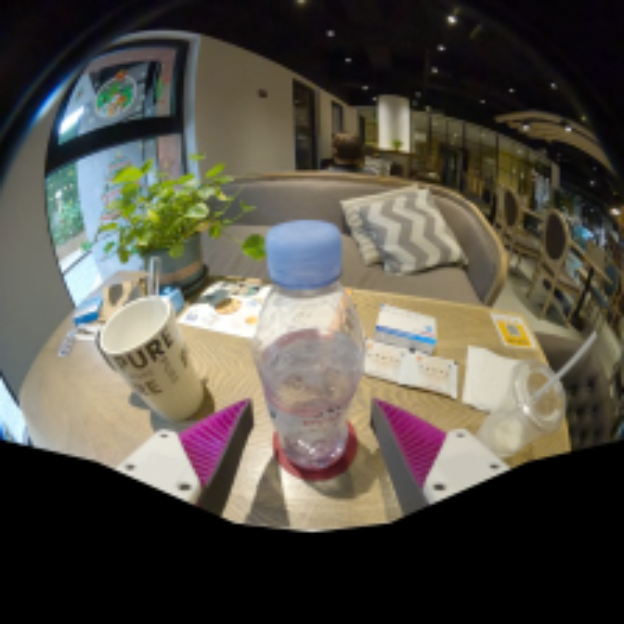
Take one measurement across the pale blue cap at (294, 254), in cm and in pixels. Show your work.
Actual span ≈ 2.9 cm
Edges: (268, 254), (341, 254)
Apparent span = 341 - 268 = 73 px
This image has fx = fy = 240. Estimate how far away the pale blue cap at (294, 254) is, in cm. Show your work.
Depth = focal length * actual span / apparent span = 240 * 2.9 / 73 = 9.5 cm
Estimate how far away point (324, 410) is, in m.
0.124
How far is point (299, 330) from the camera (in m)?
0.103
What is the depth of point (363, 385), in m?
0.293
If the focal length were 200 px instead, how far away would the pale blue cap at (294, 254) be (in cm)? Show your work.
Depth = focal length * actual span / apparent span = 200 * 2.9 / 73 = 7.9 cm
